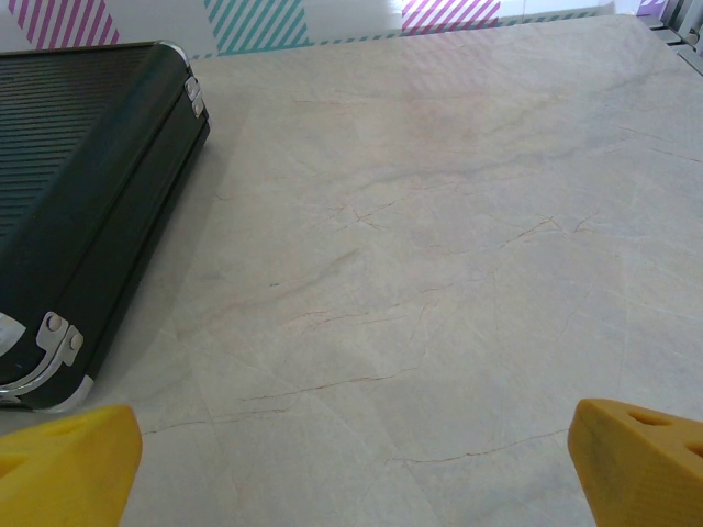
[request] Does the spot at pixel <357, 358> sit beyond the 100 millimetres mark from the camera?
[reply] Yep
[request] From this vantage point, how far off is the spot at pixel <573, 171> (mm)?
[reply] 244 millimetres
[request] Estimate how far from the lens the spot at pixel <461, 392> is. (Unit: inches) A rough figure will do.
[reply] 7 inches
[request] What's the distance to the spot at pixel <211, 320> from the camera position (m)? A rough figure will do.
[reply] 0.20 metres
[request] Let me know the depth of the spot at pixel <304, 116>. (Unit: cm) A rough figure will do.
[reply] 31 centimetres
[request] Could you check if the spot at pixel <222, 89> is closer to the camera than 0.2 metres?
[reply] Nope
